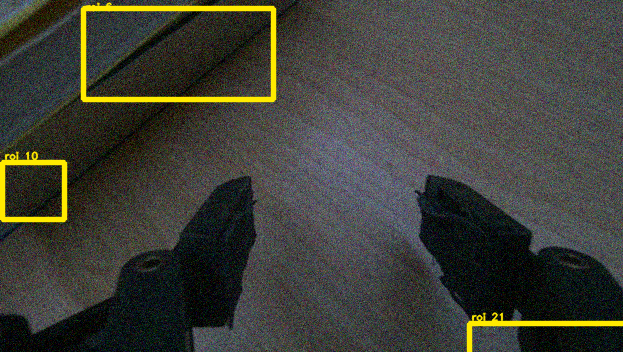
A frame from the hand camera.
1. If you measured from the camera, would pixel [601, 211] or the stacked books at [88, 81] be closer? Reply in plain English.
Should be the stacked books at [88, 81].
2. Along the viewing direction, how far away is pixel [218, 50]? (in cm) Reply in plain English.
It's 16.9 cm away.
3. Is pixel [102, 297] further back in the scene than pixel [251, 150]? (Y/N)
N
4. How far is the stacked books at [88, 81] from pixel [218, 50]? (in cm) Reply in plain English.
Looks like 8.5 cm.
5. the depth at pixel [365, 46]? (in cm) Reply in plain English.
I'd say 17.3 cm.
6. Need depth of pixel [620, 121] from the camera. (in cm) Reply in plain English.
Looks like 13.5 cm.
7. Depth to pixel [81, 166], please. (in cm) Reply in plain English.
14.1 cm from the camera.
